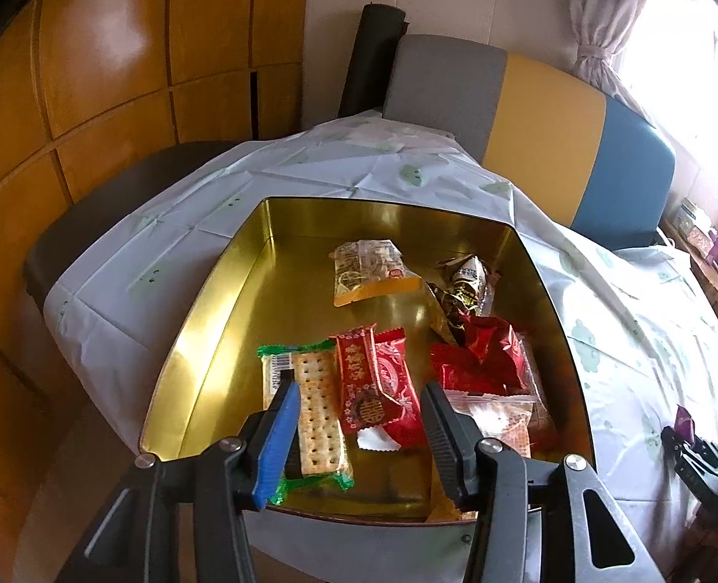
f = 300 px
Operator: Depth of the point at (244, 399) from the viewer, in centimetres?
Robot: 19.6 centimetres
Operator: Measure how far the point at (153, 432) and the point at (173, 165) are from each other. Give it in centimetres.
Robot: 62.1 centimetres
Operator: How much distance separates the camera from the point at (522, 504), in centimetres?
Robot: 4.7 centimetres
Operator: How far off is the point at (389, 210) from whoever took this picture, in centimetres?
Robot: 30.4 centimetres
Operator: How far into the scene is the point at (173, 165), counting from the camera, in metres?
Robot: 0.531 metres
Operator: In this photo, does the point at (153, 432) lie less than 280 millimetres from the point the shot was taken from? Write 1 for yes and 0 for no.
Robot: 1
